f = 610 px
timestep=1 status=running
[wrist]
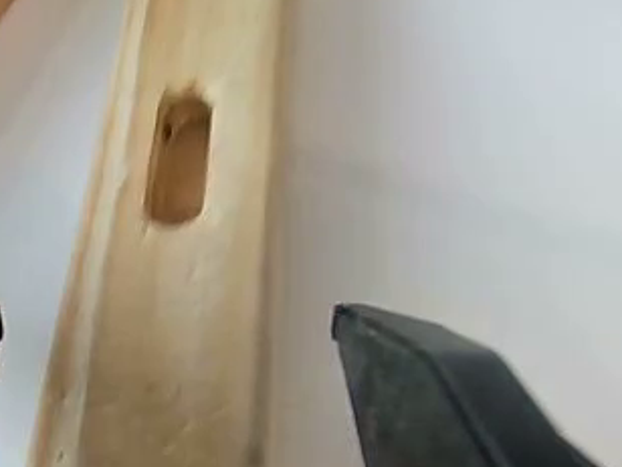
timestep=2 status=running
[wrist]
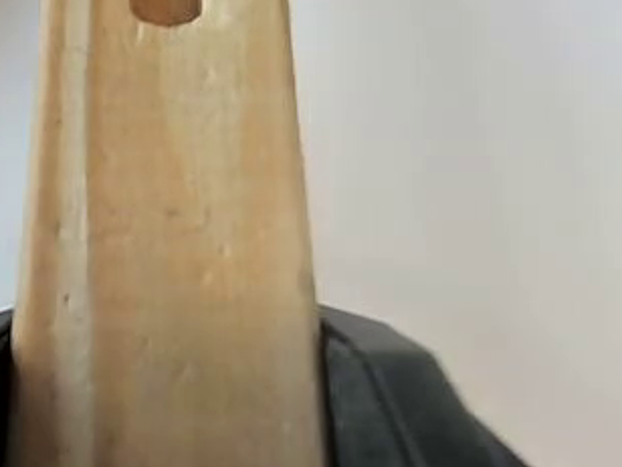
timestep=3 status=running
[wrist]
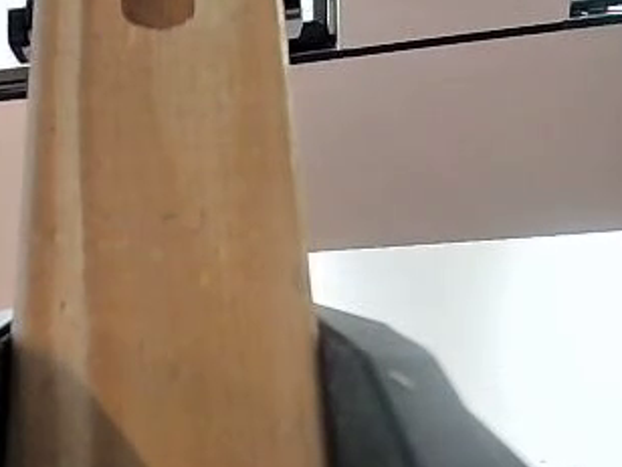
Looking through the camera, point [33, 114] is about 3.6 in away.
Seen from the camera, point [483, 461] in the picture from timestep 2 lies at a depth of 2.4 in.
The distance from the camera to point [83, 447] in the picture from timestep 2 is 2.7 in.
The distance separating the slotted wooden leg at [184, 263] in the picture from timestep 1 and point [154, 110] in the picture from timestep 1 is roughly 1.4 in.
